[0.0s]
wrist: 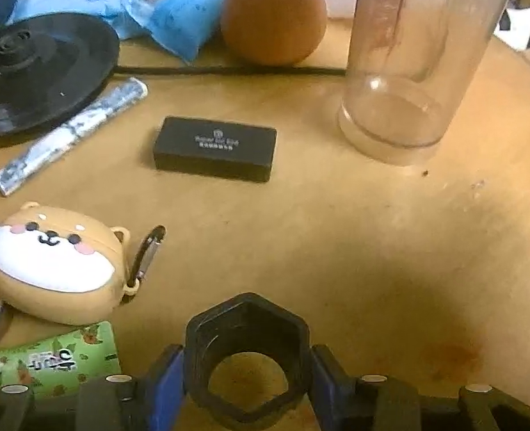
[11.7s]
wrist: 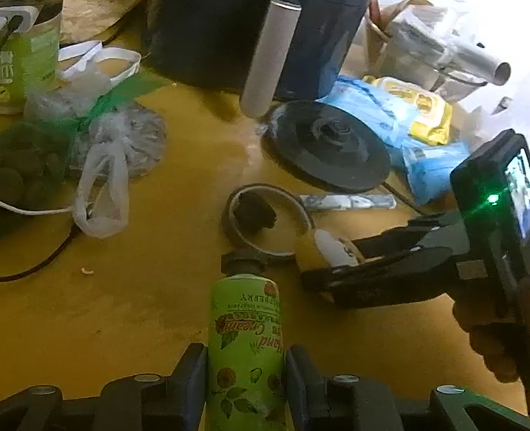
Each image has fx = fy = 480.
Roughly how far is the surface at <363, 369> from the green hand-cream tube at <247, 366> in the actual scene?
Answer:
10.6 in.
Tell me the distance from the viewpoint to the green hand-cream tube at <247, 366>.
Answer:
5.1 in.
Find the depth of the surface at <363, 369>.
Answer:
14.6 in.
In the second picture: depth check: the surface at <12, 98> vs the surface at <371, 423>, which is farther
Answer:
The surface at <12, 98>.
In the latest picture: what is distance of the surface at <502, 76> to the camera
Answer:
20.6 in.
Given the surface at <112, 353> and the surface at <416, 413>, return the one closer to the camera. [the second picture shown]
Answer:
The surface at <416, 413>.
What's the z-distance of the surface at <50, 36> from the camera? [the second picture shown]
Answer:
16.0 in.
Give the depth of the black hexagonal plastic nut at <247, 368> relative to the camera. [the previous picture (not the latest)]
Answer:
8.3 in.
